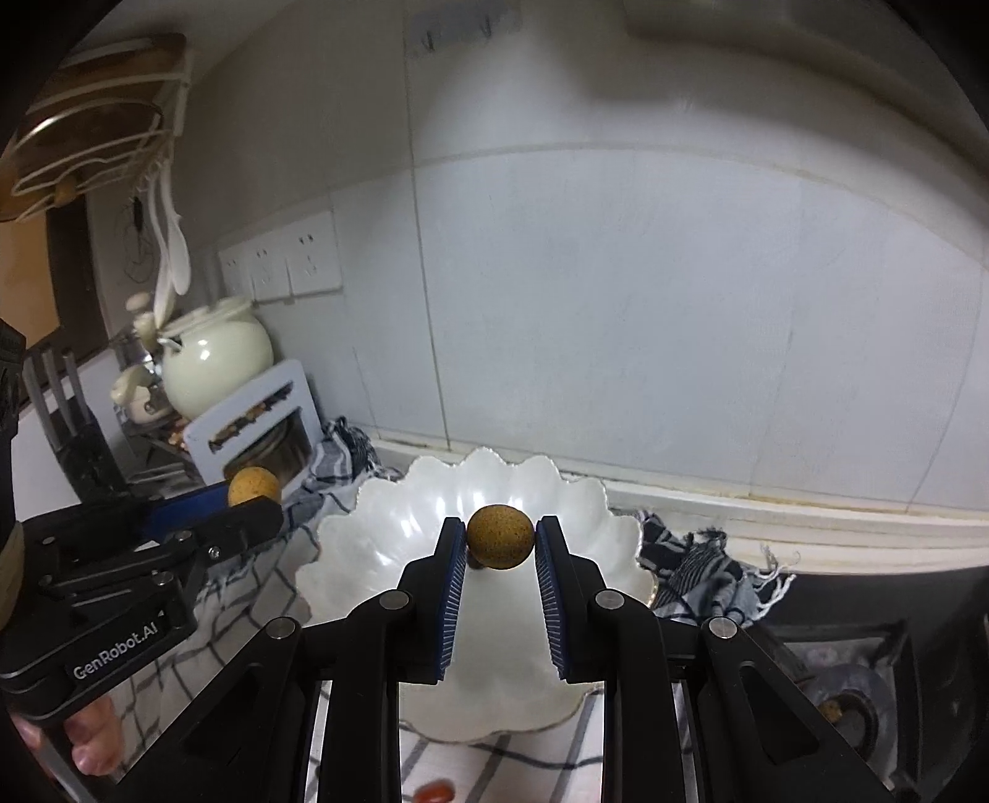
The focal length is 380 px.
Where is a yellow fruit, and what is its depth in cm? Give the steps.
Position in the image: (499, 530)
Edges: (500, 504), (500, 568)
Size in pixels = 568 - 504 = 64 px
Physical size ≈ 2.1 cm
Depth = focal length * physical size / size in pixels = 380 * 2.1 / 64 = 12.5 cm
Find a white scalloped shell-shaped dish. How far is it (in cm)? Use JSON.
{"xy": [502, 684], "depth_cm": 24.1}
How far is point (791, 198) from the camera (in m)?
0.188
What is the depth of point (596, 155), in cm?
23.3
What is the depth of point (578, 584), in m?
0.086
